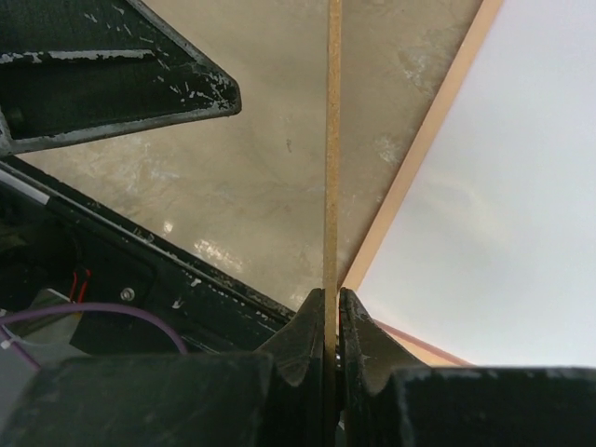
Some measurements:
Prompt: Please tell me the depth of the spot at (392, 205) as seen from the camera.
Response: Approx. 38.1cm.

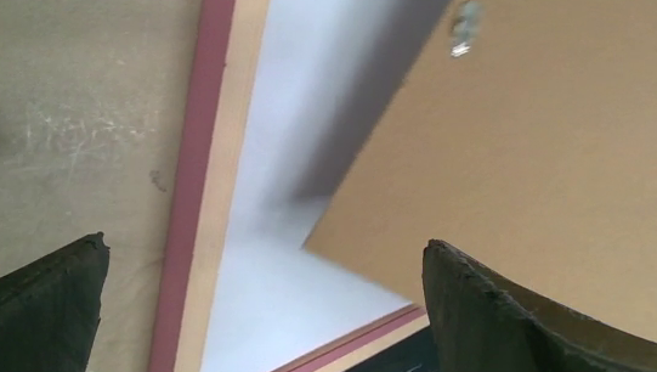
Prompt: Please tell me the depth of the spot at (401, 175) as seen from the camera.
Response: Approx. 23.5cm.

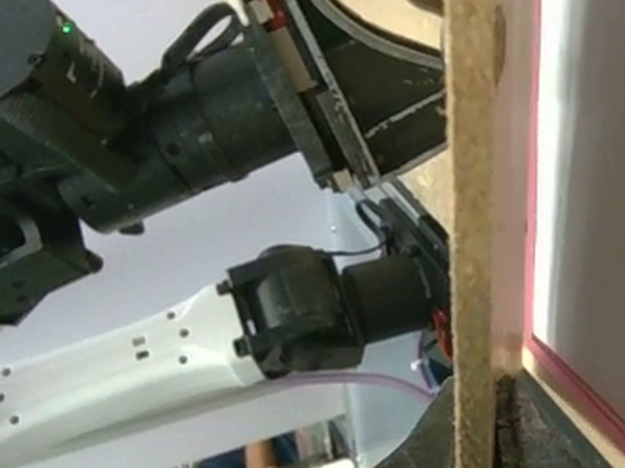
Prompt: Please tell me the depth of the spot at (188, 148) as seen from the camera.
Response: Approx. 38.4cm.

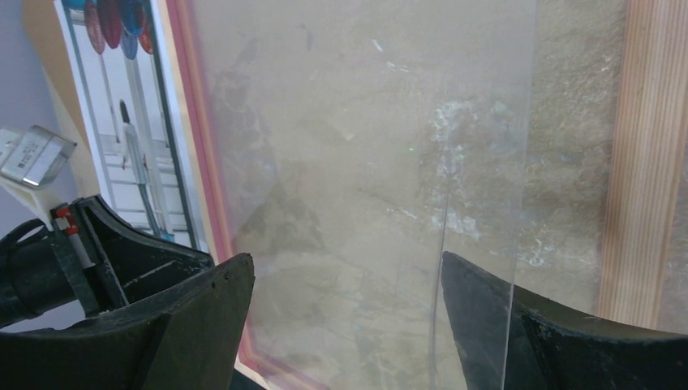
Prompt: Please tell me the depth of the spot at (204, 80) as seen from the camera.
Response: Approx. 30.9cm.

